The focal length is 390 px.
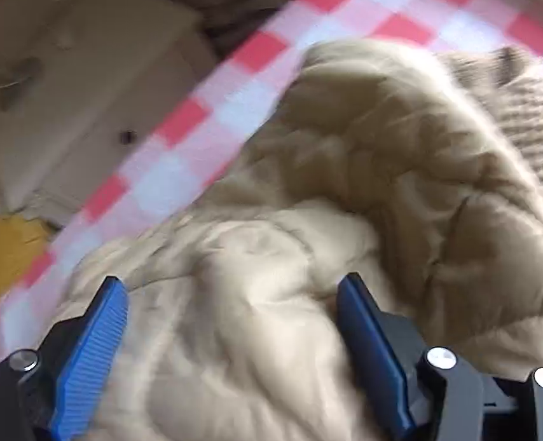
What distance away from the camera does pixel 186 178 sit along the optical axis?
0.350m

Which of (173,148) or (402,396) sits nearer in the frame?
(402,396)

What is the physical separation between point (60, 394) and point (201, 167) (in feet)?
0.975

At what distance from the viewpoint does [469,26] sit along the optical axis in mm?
337

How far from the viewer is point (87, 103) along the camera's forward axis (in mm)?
628

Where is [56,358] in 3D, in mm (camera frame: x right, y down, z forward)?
(-48, 33, 76)

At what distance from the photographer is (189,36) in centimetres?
66.1

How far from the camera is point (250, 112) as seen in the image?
35.8 centimetres

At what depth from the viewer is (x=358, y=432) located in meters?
0.078

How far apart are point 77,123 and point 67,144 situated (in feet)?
0.142

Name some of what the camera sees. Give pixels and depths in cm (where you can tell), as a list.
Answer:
- large beige quilted jacket [330,180]
- red-and-white checked cloth [209,110]: 37.0 cm
- cream bedside cabinet [101,98]: 62.4 cm

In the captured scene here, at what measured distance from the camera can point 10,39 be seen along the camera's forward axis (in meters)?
0.687

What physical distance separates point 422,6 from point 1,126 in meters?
0.817

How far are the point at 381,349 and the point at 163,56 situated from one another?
68.3 cm

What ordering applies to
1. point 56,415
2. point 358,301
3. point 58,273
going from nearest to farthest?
1. point 56,415
2. point 358,301
3. point 58,273

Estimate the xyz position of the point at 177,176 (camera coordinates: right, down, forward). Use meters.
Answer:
(-0.086, -0.040, 0.353)

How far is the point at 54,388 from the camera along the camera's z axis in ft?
0.222

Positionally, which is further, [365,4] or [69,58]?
[69,58]
